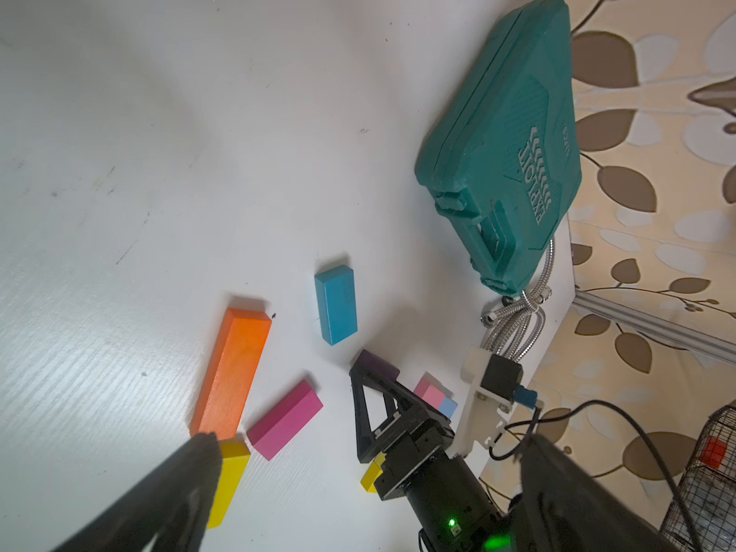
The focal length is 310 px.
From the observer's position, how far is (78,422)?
0.173 meters

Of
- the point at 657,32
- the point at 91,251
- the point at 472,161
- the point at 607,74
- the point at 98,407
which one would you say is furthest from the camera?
the point at 607,74

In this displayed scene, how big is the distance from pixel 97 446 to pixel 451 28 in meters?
0.379

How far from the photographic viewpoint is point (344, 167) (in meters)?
0.233

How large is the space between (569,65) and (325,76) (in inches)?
9.68

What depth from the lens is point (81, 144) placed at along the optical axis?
0.459 ft

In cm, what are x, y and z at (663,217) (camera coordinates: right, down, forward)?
(49.1, -9.1, 50.7)

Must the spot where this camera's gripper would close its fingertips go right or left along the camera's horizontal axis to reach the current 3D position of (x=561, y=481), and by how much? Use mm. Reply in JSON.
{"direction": "right", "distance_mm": 46}

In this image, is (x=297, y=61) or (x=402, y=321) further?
(x=402, y=321)

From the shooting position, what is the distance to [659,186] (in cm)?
46.8

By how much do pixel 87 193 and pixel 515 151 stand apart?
0.310 metres

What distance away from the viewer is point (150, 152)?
0.514 feet

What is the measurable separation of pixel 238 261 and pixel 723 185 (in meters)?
0.612

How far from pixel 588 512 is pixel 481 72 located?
0.296m

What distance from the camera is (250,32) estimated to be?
0.168 metres

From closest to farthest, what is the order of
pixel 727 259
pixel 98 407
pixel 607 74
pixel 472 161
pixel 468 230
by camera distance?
1. pixel 98 407
2. pixel 472 161
3. pixel 468 230
4. pixel 607 74
5. pixel 727 259

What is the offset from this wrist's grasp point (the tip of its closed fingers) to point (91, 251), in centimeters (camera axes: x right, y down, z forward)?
(-13.9, -6.2, 5.9)

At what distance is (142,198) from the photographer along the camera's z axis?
0.160m

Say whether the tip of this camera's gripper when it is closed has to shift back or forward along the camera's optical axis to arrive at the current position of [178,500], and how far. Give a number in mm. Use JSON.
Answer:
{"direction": "back", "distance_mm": 20}

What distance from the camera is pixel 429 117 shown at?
0.272 metres

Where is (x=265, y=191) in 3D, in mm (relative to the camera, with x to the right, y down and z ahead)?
(-66, -52, 200)

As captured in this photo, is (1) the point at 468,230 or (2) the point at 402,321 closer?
(1) the point at 468,230

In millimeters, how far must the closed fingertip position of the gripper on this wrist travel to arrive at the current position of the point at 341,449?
282

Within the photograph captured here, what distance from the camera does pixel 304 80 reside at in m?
0.194

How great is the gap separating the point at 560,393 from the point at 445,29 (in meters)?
0.846

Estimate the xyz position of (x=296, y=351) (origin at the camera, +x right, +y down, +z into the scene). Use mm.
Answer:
(-60, 60, 260)
